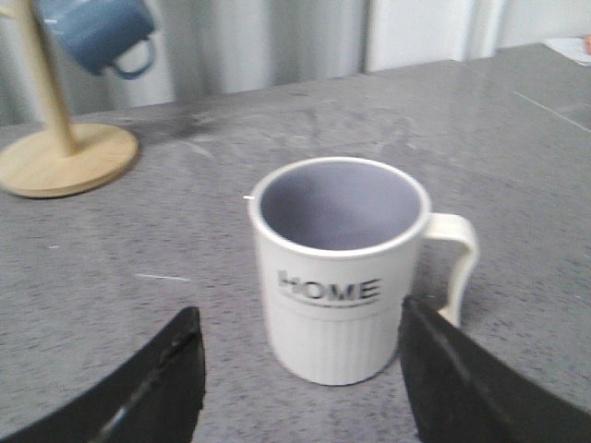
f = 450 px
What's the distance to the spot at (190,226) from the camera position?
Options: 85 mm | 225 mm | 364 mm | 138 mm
364 mm
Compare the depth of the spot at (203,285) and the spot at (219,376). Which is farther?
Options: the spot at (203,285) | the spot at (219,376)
the spot at (203,285)
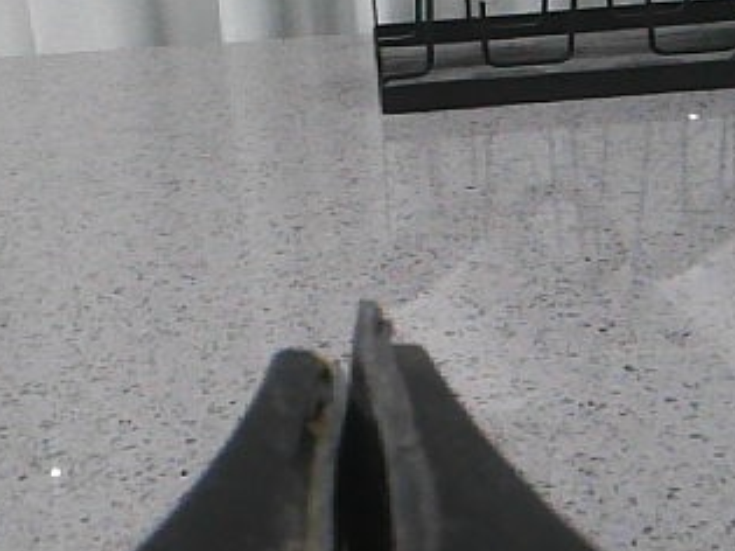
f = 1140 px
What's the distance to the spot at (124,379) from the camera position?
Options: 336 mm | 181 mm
336 mm
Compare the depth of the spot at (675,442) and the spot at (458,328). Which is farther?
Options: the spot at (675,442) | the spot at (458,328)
the spot at (458,328)
